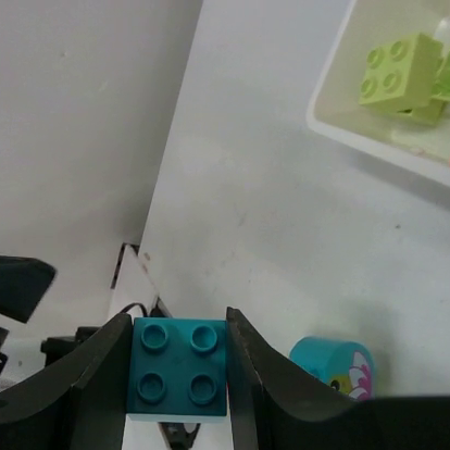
The yellow-green lego at [401, 67] wider than 0.01 meters?
Yes
Is the yellow-green lego at [401, 67] to the right of the cyan-blue lego at [178, 353] or to the left of it, in the image?
Right
Along the camera's depth axis, is the yellow-green lego at [401, 67] farther or closer than the cyan-blue lego at [178, 353]?
Farther
Considering only the image's vertical axis, to reach the cyan-blue lego at [178, 353], which way does the yellow-green lego at [401, 67] need to move?
Down
